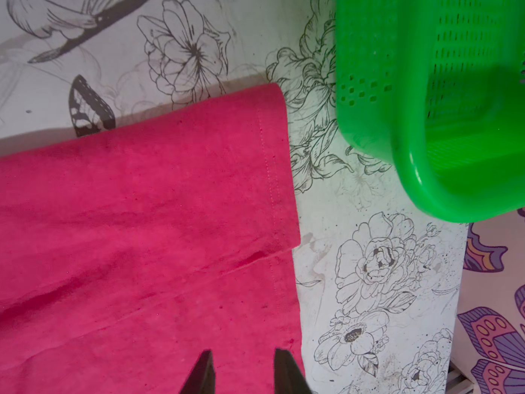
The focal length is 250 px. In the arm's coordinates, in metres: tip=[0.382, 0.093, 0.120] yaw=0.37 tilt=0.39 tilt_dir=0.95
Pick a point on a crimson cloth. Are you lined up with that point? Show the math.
Crimson cloth: pixel (91, 257)
Going straight down, the gripper lands at: (202, 254)
Gap right in the image: about -0.076 m
Gap up in the image: about 0.007 m
Image right, in the arm's axes = (cos(yaw), sin(yaw)) = (cos(0.37), sin(0.37)) = (0.932, 0.362)
Image up, in the arm's axes = (-sin(yaw), cos(yaw)) = (-0.362, 0.932)
Move = gap right * image right + gap up * image up = -0.076 * (0.932, 0.362) + 0.007 * (-0.362, 0.932) = (-0.073, -0.021) m
Goal = tip + move = (0.382, 0.093) + (-0.073, -0.021) = (0.309, 0.072) m
Length of the move = sqrt((-0.073)^2 + (-0.021)^2) = 0.076 m
Lined up (within 0.02 m)? 0.076 >= 0.02, so no
